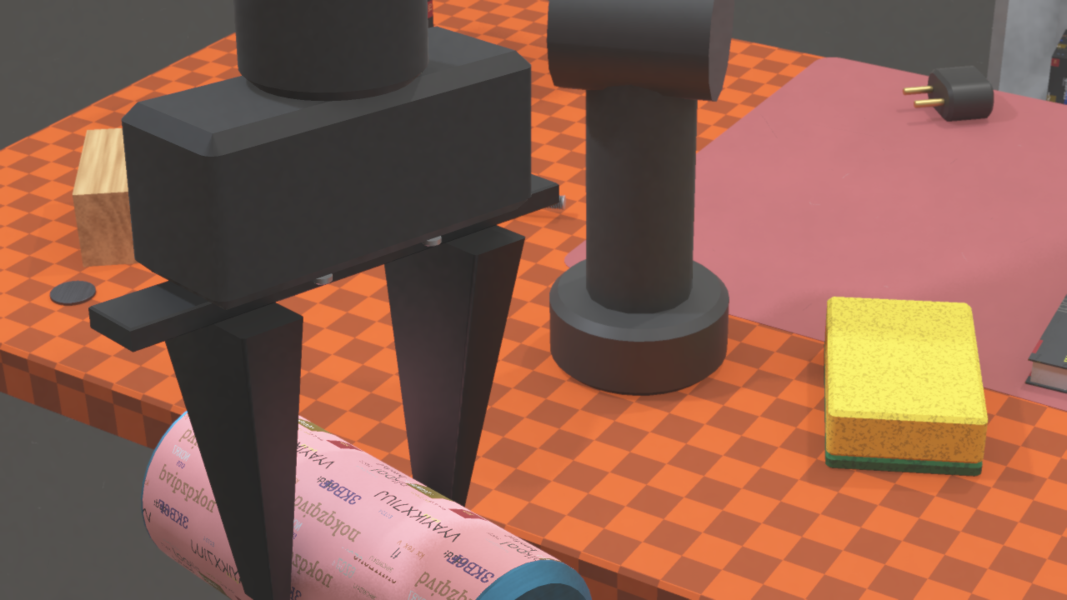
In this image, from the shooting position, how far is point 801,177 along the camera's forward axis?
1.050 metres

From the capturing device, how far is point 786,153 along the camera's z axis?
1077 mm

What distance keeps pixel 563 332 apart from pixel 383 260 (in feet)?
1.299

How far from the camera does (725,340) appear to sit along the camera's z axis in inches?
34.35

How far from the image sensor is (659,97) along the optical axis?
2.629ft

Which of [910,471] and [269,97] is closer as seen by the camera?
[269,97]

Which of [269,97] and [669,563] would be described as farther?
[669,563]

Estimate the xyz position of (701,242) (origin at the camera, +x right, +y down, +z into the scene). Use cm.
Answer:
(8.7, -3.0, 98.5)

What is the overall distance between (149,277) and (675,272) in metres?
0.282

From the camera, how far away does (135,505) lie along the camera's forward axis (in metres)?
1.902

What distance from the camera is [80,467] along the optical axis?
196.2 cm

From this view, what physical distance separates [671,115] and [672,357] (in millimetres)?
111

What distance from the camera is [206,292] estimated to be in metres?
0.426

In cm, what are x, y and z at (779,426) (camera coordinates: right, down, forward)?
(10.8, 5.6, 83.5)

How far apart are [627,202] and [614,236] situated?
0.019m

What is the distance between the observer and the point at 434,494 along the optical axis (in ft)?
1.613

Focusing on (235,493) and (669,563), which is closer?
(235,493)
